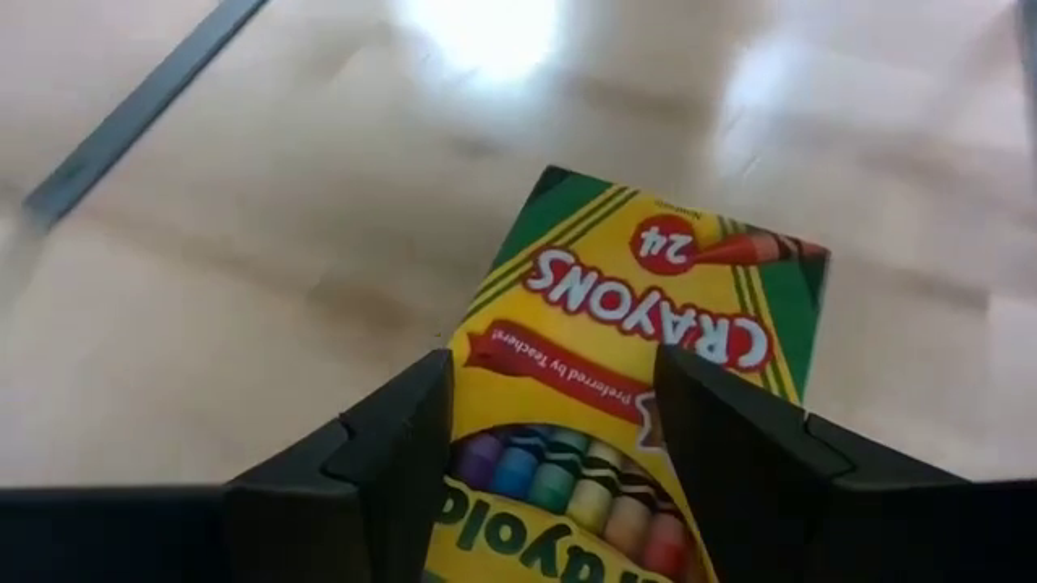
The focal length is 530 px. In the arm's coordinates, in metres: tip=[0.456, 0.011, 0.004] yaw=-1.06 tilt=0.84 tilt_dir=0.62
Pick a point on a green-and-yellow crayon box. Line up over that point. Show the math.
Green-and-yellow crayon box: at (648, 326)
Spot straight below the gripper: (567, 389)
Offset right in the picture ≈ 0.019 m
Offset up in the picture ≈ 0.013 m
Picture right, in the arm's axes = (cos(yaw), sin(yaw)) = (cos(-1.06), sin(-1.06)) = (0.489, -0.872)
Picture up, in the arm's axes = (-sin(yaw), cos(yaw)) = (0.872, 0.489)
Move = offset right · picture right + offset up · picture up = 0.019 · (0.489, -0.872) + 0.013 · (0.872, 0.489) = (0.021, -0.010) m
Target = tip + move = (0.456, 0.011) + (0.021, -0.010) = (0.477, 0.001) m
Distance to move = √(0.021² + (-0.010)²) = 0.023 m
Lined up already (within 0.02 m)? 0.023 ≥ 0.02, so no
